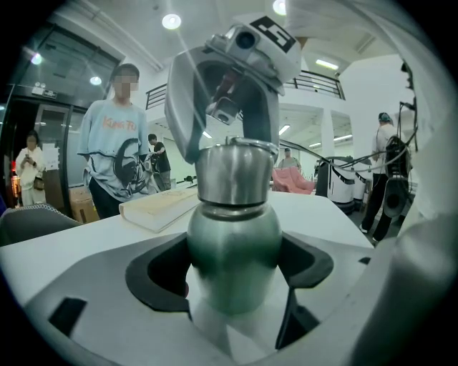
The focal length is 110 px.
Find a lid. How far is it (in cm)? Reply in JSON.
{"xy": [236, 167], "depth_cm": 6.3}
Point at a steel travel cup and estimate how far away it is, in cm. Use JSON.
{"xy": [235, 242], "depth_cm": 6.4}
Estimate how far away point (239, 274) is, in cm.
6.4
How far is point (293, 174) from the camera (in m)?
1.840
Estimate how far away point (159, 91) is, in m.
2.423
